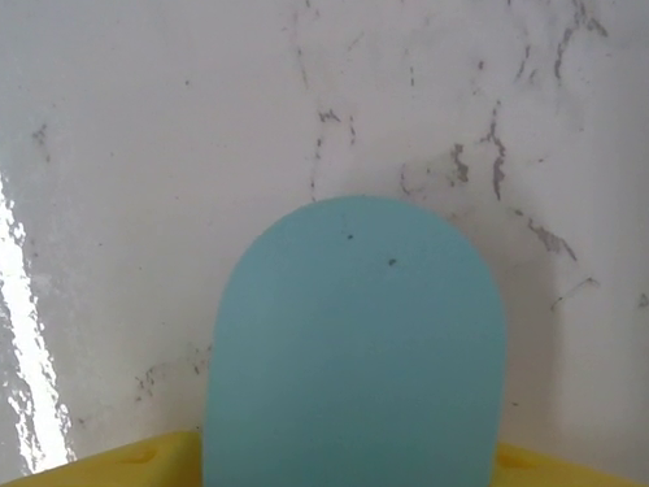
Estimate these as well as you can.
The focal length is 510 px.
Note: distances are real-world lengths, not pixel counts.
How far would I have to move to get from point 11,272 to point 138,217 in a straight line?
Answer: ~2.6 centimeters.
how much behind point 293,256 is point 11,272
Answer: ~2.3 centimeters.
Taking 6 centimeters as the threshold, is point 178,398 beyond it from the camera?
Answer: Yep.
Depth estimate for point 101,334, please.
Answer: ~9.2 centimeters.
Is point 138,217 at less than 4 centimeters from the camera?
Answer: Nope.
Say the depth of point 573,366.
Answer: ~9.1 centimeters.
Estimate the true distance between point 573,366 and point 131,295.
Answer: ~8.1 centimeters.
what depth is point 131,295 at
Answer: ~9.1 centimeters.
